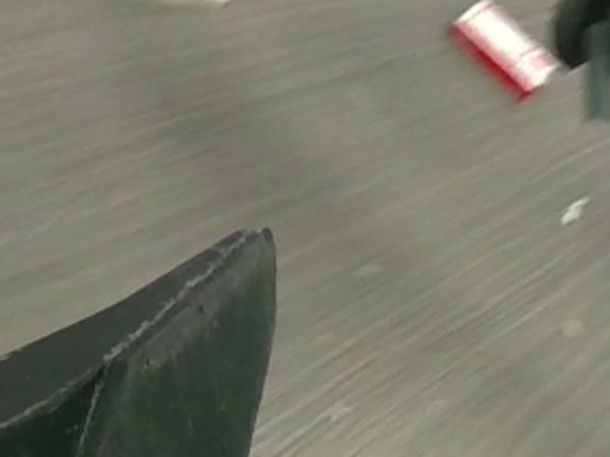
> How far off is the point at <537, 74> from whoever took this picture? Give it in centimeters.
In camera coordinates, the point at <537, 74> has a depth of 58.1 cm.
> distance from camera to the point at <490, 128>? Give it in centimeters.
From where the picture was taken, the point at <490, 128> is about 55.4 cm away.
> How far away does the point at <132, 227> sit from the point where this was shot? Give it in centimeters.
The distance from the camera to the point at <132, 227> is 40.5 cm.
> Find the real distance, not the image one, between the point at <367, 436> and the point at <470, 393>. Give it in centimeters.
In the real scene, the point at <367, 436> and the point at <470, 393> are separated by 6.4 cm, point to point.
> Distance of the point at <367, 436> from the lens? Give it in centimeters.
Seen from the camera, the point at <367, 436> lies at a depth of 39.6 cm.
